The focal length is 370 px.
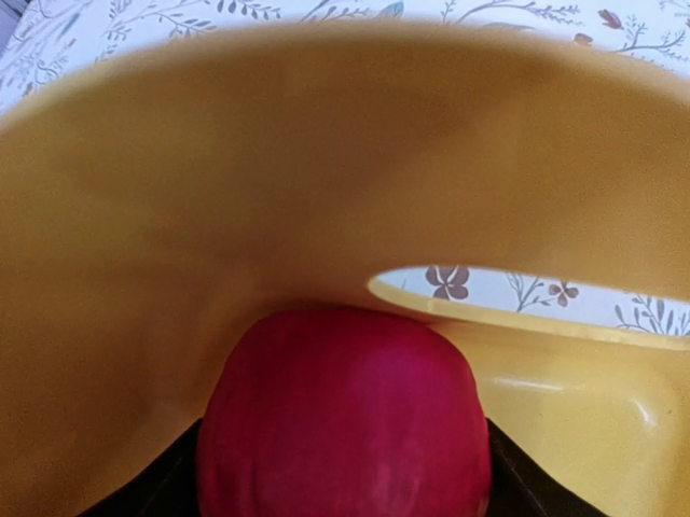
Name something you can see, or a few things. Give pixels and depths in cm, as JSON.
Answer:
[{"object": "red apple", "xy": [345, 421], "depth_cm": 6.3}]

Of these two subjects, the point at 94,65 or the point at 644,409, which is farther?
the point at 94,65

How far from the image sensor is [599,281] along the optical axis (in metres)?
0.118

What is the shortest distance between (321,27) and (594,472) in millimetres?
230

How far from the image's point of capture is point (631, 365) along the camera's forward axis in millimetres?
109

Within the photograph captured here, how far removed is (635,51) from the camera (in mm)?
130

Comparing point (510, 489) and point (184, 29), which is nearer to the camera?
point (510, 489)

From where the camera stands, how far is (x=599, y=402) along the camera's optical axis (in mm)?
108

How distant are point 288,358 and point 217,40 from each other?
169mm

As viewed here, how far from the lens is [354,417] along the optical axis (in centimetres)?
6.3

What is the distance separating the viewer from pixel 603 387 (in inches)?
4.30

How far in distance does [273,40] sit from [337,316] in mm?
143

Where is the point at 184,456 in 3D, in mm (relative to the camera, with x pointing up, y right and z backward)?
(-47, -36, -71)

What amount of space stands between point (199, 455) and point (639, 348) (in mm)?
156

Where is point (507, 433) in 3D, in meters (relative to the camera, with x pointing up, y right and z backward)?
(-0.063, 0.058, -0.110)

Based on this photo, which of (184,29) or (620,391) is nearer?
(620,391)

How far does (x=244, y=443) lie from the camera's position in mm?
63

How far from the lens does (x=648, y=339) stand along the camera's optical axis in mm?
110
